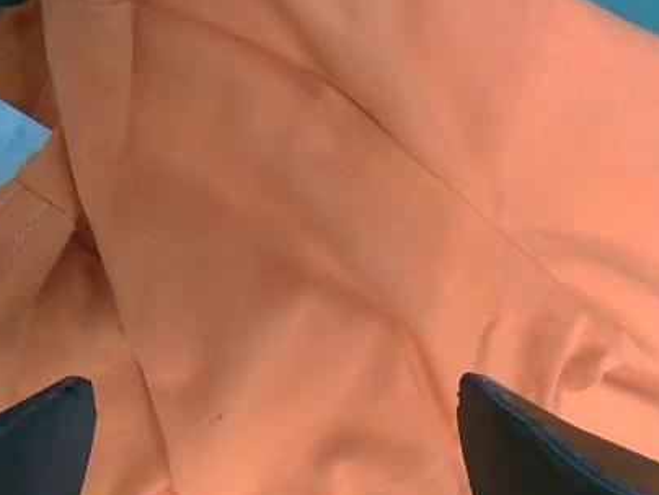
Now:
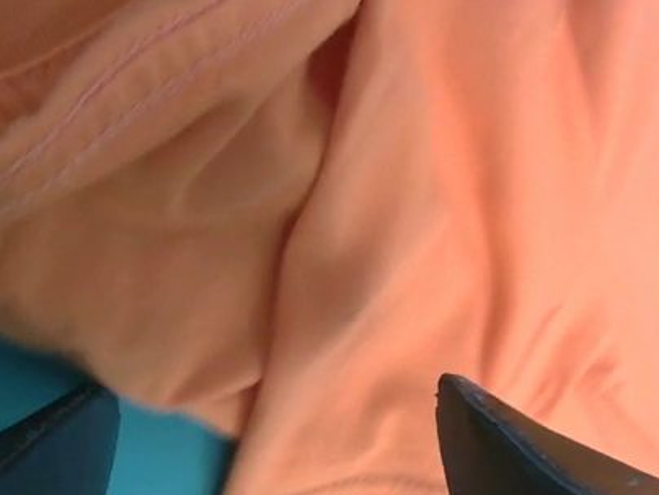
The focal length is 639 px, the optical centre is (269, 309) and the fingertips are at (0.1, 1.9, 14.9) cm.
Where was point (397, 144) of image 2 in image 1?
[189, 276]
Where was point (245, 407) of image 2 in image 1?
out of view
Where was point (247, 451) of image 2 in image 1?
out of view
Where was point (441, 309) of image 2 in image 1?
[348, 367]
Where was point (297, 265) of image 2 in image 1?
[156, 395]
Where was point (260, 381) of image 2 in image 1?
[170, 484]
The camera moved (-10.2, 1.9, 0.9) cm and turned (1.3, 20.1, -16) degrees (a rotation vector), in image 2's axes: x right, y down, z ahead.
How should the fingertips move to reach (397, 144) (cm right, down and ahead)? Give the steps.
Same point in image 1: (189, 276)
Lens distortion: small
Without the rotation = (189, 276) rotated by (-1.3, -20.1, 16) degrees = (-44, 231)
Parallax in x = -44 - 397 = -441 px
Pixels from centre = -44 - 269 = -313 px
Depth = (focal length * move right - pixels from centre * move ahead) / parallax = (639 * (-10.2) - (-313) * 0.9) / (-441) = (-6517.8 - (-281.7)) / (-441) = -6236.1 / (-441) = 14.1 cm
Right of the camera = (x - centre x) * depth / focal length = (397 - 269) * 14.1 / 639 = 2.8 cm
Down from the camera = (y - centre y) * depth / focal length = (144 - 309) * 14.1 / 639 = -3.6 cm
Offset = (right, down, depth) - fingertips = (2.8, -3.6, 14.1) - (0.1, 1.9, 14.9) = (2.7, -5.5, -0.8) cm
Would closing now pinch that exact spot? no
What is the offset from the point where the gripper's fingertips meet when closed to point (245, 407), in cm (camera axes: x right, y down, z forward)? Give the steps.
Same point in image 1: out of view, so can't triangulate
Depth by eye ~ 16.3 cm
Right of the camera = (x - centre x) * depth / focal length = (245 - 269) * 16.3 / 639 = -0.6 cm
Down from the camera = (y - centre y) * depth / focal length = (407 - 309) * 16.3 / 639 = 2.5 cm
Offset = (right, down, depth) - fingertips = (-0.6, 2.5, 16.3) - (0.1, 1.9, 14.9) = (-0.7, 0.6, 1.4) cm
Would closing now pinch that exact spot? maybe
